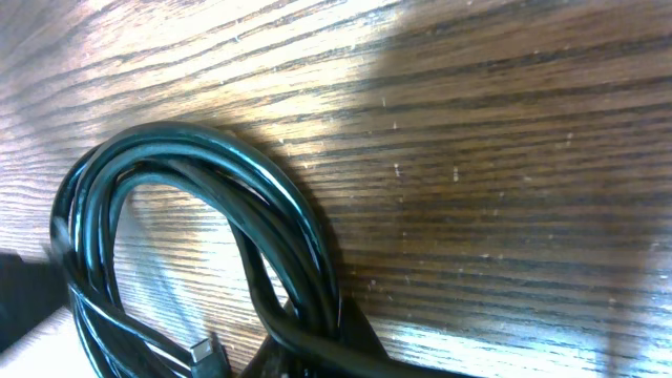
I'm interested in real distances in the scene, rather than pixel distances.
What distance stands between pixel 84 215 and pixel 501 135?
131 mm

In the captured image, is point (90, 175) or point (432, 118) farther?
point (90, 175)

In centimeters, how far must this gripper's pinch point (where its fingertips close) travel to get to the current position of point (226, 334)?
6.8

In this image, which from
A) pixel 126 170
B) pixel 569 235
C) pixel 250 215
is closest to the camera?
pixel 569 235

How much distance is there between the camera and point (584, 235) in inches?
2.53

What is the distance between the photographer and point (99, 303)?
0.408 ft

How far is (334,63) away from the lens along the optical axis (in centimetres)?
7.6

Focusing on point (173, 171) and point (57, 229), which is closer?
point (173, 171)

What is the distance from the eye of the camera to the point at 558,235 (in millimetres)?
66

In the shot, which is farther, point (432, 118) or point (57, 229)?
point (57, 229)

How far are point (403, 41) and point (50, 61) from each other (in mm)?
138

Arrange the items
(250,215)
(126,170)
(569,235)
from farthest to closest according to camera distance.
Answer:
1. (126,170)
2. (250,215)
3. (569,235)

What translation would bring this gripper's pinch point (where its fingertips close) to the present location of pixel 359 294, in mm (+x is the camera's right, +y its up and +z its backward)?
(8, 4, -2)

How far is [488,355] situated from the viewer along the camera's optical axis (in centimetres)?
8.4

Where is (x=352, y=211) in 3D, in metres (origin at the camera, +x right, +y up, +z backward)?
(0.005, -0.006, -0.088)

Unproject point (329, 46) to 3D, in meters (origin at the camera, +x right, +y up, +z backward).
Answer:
(-0.001, 0.031, -0.075)

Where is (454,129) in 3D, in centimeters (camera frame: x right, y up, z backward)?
(2.4, 1.2, -6.9)

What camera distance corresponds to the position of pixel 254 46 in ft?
0.275

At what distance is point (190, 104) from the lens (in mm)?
102

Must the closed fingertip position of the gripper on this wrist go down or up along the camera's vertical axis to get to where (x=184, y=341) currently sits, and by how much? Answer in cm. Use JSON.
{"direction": "down", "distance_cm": 3.8}

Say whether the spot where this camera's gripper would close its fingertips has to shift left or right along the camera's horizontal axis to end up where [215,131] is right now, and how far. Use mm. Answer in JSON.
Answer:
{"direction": "left", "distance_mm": 31}

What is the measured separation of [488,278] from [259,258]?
56 millimetres

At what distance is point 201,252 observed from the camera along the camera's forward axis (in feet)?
0.416

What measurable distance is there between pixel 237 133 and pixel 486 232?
0.227ft

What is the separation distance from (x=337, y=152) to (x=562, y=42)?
0.049 metres

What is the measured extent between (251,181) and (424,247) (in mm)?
46

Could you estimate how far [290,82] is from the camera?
8.3 cm
